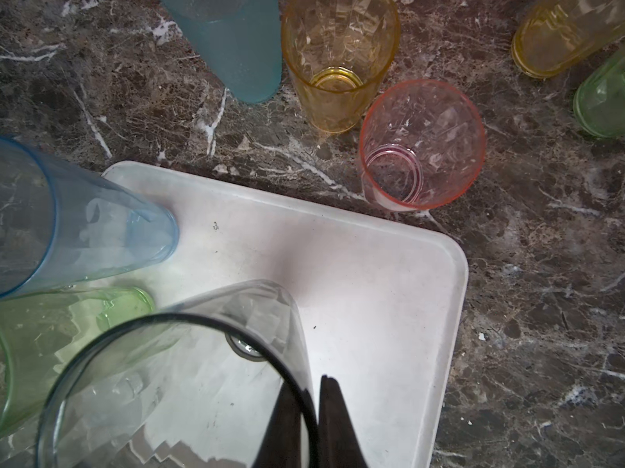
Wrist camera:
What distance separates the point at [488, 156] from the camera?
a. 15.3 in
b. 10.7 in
b
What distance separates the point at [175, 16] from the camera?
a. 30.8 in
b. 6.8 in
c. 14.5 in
b
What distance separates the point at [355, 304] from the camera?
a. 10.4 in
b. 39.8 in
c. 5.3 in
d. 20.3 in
a
